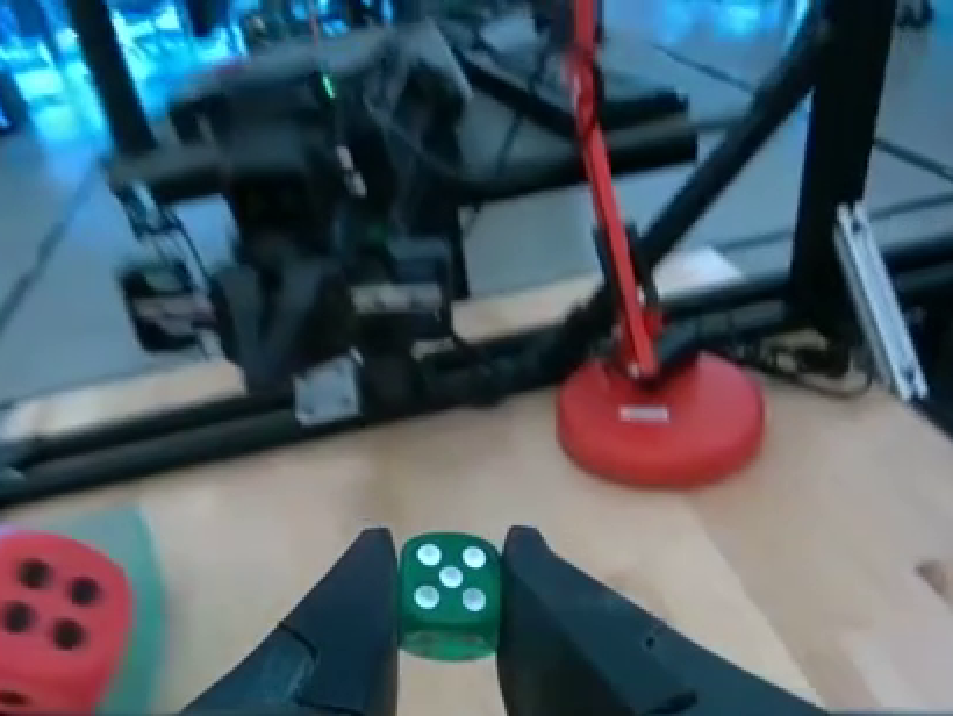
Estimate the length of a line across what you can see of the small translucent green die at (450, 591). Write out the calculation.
Physical span ≈ 1.7 cm
Edges: (450, 533), (450, 661)
Apparent span = 661 - 533 = 128 px
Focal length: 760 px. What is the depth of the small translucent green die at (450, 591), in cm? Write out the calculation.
Distance = focal length * physical span / apparent span = 760 * 1.7 / 128 = 10.1 cm
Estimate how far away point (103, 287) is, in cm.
301.4
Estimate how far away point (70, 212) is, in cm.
384.6
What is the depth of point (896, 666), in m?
0.381
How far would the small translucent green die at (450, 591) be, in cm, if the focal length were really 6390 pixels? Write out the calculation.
Distance = focal length * physical span / apparent span = 6390 * 1.7 / 128 = 84.9 cm
